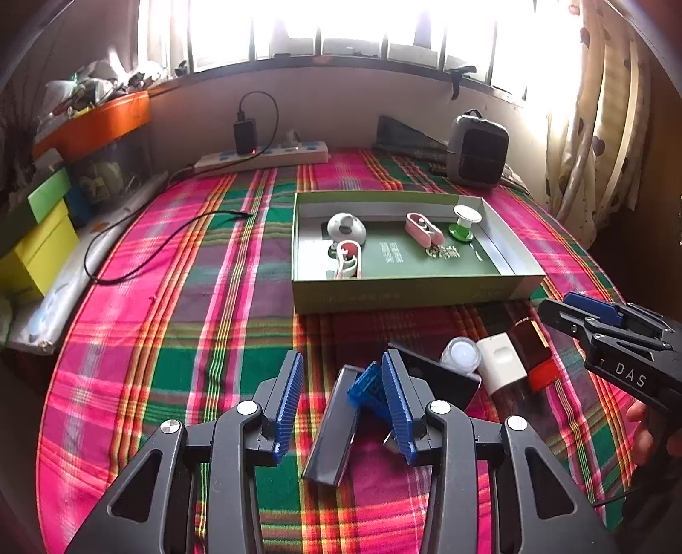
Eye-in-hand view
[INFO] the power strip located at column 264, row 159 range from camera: 42.0 cm
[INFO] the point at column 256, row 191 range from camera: 36.0 cm
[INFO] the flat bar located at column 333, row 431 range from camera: 13.5 cm
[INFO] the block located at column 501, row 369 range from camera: 15.3 cm
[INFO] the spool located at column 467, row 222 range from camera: 26.8 cm
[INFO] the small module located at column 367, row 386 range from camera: 14.2 cm
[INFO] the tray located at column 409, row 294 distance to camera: 19.8 cm
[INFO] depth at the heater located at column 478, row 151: 36.6 cm
